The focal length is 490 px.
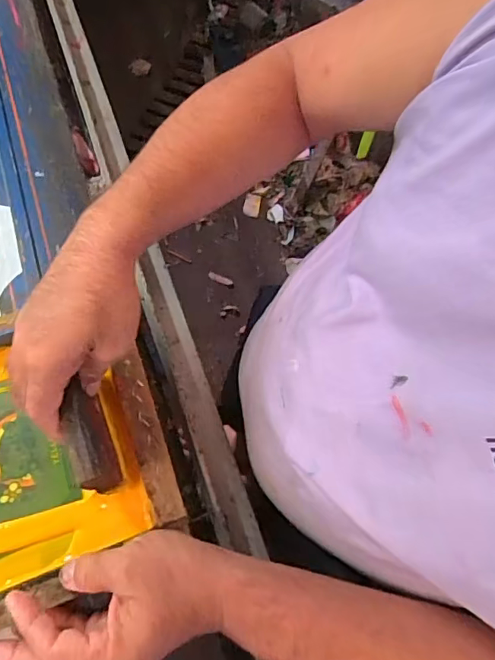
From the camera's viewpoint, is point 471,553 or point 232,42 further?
point 232,42

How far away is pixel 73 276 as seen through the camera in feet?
1.097

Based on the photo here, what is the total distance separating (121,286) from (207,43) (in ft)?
6.140

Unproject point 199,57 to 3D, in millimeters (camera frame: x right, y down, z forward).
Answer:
(-190, -1104, 1847)

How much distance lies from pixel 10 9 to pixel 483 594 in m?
0.858

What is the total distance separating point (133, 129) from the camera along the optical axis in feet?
6.785

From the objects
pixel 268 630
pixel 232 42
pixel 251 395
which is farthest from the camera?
pixel 232 42

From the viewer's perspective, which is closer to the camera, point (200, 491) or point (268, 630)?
point (268, 630)

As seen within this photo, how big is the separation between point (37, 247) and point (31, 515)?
0.896ft

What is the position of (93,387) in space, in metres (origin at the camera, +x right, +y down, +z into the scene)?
(-0.125, 0.044, 0.396)

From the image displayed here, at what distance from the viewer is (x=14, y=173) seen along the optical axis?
54.9 cm

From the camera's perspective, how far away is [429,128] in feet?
0.959

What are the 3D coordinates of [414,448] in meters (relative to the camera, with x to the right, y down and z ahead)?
(0.102, 0.070, 0.340)

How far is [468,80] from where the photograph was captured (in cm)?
26.4

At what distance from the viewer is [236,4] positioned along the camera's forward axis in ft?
6.270

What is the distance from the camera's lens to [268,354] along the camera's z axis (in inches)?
18.44

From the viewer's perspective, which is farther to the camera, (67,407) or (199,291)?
(199,291)

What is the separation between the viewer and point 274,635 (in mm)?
381

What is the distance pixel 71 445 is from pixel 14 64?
0.557 meters

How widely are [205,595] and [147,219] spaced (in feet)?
0.877

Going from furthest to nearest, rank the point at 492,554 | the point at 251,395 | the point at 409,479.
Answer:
the point at 251,395 → the point at 409,479 → the point at 492,554

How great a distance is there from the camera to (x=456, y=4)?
273 mm

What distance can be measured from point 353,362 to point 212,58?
73.77 inches
